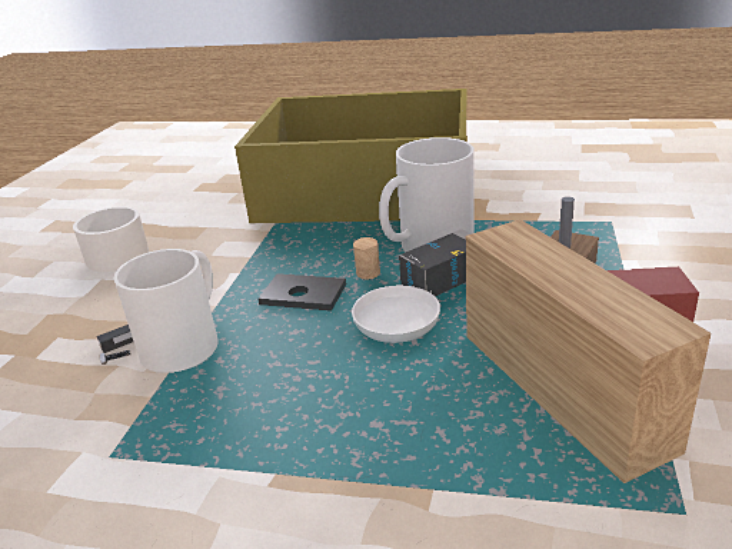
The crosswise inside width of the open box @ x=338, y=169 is 200 millimeters.
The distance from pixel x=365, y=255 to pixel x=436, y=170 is 117 millimeters.
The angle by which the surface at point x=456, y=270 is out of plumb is 0 degrees.
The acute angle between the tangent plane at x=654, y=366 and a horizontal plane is 89 degrees.
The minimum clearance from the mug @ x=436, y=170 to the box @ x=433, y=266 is 6 millimeters.
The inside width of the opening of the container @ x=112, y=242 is 69 millimeters.
